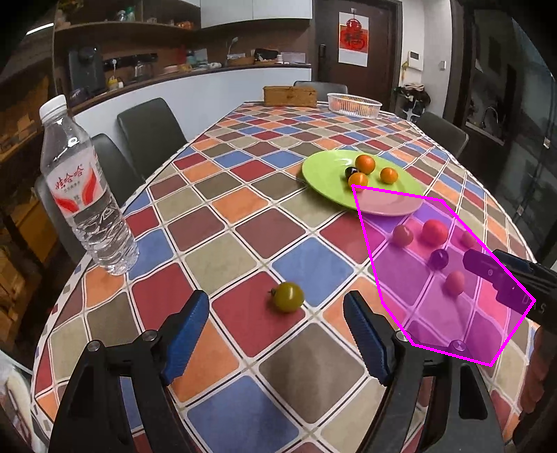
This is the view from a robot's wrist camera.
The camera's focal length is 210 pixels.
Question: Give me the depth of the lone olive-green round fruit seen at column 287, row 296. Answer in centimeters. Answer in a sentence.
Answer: The camera is 18.2 centimetres from the lone olive-green round fruit seen at column 287, row 296.

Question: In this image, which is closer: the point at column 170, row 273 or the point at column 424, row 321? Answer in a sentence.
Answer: The point at column 424, row 321 sits closer.

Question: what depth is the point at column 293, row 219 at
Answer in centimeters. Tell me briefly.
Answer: 28.5 centimetres, roughly.

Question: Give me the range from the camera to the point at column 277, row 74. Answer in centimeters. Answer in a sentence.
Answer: I'd say 154.7 centimetres.

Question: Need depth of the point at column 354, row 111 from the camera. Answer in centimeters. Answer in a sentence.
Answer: That's 76.1 centimetres.

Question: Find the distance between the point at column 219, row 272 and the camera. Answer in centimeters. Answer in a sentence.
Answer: It's roughly 22.5 centimetres from the lens.

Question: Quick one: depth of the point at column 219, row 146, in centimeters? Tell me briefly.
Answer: 49.6 centimetres, roughly.

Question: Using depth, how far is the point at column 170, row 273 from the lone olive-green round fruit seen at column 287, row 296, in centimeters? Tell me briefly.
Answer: Roughly 13.8 centimetres.

